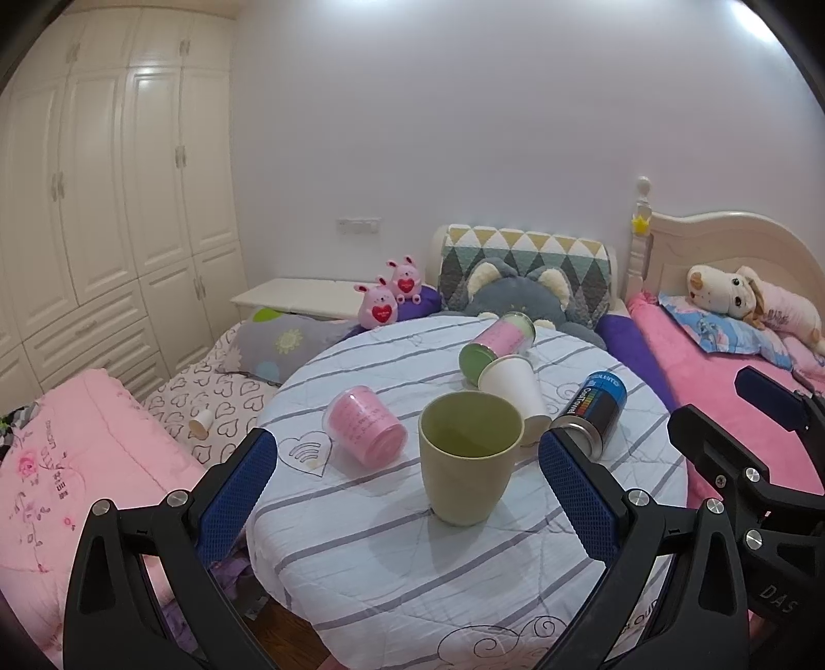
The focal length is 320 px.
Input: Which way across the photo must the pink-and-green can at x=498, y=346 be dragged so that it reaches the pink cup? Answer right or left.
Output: left
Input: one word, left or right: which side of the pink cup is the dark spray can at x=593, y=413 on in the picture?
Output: right
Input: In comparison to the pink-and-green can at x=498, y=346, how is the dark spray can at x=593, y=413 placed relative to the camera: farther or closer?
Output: closer
